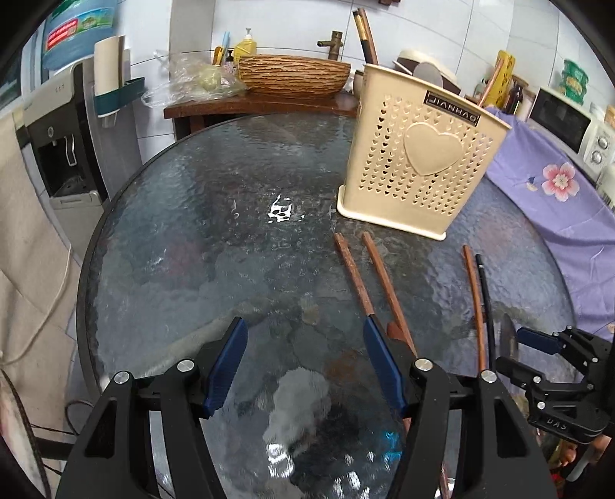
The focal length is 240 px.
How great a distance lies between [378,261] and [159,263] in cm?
19.4

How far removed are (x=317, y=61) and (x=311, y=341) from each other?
2.312ft

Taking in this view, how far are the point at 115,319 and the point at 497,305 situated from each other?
1.201 feet

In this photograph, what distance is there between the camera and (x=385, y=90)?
0.14 meters

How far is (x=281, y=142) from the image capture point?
36.4 centimetres

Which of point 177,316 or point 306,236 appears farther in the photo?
point 306,236

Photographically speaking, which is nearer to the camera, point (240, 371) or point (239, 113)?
point (240, 371)

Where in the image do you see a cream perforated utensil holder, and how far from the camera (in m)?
(419, 169), 0.186 m

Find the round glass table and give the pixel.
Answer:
(200,230)

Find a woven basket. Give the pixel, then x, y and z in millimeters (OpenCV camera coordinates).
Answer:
(294, 75), at (-36, -522, 525)

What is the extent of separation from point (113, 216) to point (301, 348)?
0.26 metres

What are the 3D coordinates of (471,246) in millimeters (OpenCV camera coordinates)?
(211, -15, 249)

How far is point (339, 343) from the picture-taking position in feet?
0.51

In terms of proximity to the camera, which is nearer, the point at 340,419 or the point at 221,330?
the point at 340,419

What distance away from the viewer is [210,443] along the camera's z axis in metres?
0.10

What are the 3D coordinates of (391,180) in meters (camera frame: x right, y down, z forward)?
(0.081, -0.074, 0.209)

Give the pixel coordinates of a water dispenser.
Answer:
(62, 146)

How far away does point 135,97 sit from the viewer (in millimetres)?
428

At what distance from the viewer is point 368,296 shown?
0.573ft

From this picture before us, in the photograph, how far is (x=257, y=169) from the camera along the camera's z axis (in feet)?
0.97

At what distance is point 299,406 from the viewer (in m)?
0.12
